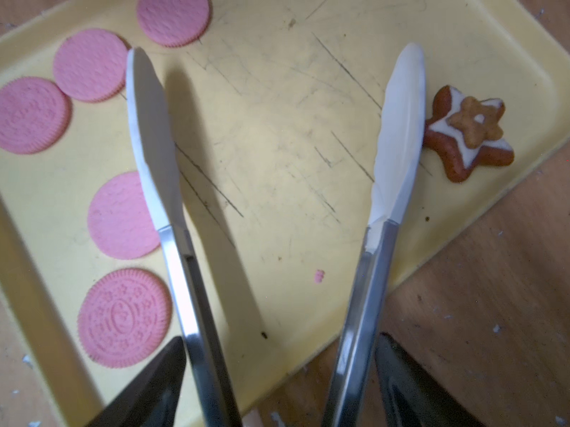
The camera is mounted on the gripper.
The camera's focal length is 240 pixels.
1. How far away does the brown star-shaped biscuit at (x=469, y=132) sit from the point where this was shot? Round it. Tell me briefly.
The depth of the brown star-shaped biscuit at (x=469, y=132) is 5 in.
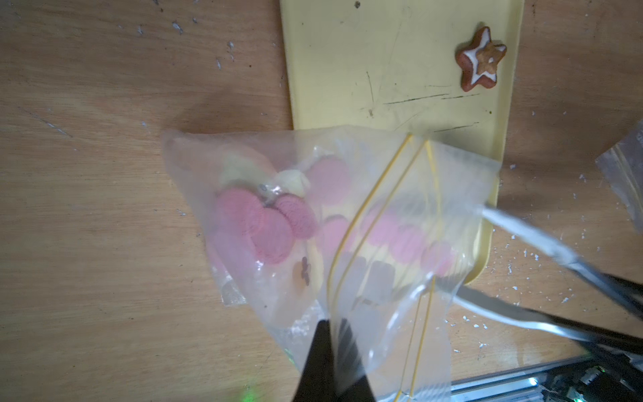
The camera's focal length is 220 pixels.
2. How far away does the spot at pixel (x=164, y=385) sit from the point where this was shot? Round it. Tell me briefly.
The depth of the spot at pixel (x=164, y=385) is 9 in.
